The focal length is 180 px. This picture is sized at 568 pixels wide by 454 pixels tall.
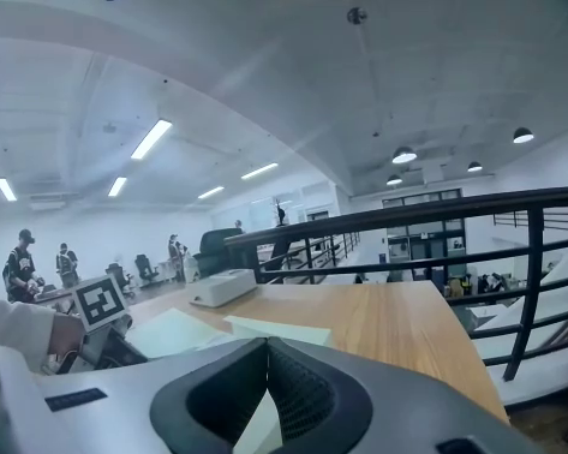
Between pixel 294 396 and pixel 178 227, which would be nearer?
pixel 294 396

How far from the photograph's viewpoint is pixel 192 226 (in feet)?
19.100

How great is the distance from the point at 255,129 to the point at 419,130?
4.132 meters

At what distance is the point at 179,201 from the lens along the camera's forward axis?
5763 mm

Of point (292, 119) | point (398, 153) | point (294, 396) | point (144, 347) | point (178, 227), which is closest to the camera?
point (294, 396)

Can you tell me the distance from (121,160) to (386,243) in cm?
840.8

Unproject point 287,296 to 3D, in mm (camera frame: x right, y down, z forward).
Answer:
(15, 250, 627)

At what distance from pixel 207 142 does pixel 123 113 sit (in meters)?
1.943

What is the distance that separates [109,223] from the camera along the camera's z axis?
3.937 m

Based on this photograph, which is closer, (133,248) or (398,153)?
(398,153)

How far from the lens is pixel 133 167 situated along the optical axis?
3.761 meters

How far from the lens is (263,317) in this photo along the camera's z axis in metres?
0.470

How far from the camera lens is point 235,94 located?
1.383m

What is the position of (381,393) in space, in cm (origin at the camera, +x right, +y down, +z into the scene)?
(3.6, 5.7, 4.5)

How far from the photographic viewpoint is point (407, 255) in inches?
230.16

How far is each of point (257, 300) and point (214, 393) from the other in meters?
0.597

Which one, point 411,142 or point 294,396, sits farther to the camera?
point 411,142

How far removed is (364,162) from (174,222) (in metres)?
6.442

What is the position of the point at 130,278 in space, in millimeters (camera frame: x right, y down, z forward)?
(-4501, 1405, 4149)

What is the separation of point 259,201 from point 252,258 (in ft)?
15.668

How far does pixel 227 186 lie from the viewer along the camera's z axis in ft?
19.500

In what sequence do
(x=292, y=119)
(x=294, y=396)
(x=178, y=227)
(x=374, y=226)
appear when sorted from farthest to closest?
1. (x=178, y=227)
2. (x=292, y=119)
3. (x=374, y=226)
4. (x=294, y=396)

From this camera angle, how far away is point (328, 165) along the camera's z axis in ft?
11.972
